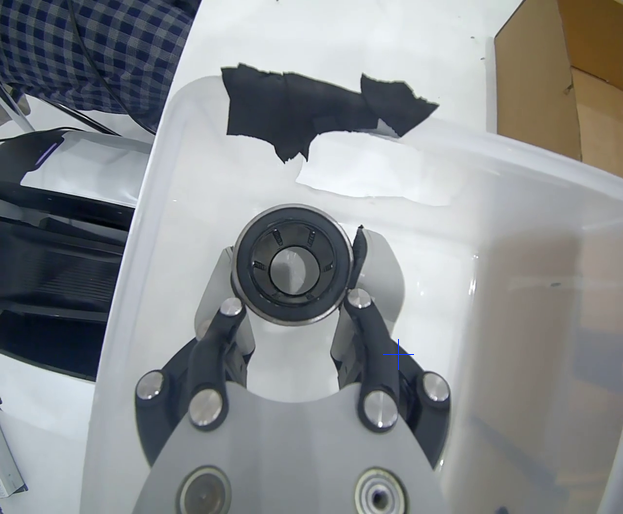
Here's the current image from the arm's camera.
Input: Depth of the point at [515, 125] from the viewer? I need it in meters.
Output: 0.154 metres
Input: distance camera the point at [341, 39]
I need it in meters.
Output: 0.186 metres
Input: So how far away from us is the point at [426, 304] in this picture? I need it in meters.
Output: 0.161 metres
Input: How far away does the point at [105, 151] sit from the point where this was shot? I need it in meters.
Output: 0.414 metres
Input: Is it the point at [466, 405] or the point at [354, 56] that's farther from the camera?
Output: the point at [354, 56]
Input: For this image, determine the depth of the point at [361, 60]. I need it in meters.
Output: 0.183 metres
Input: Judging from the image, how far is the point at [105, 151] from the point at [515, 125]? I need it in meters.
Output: 0.586 metres
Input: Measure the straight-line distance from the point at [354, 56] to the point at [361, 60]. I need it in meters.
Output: 0.007 metres
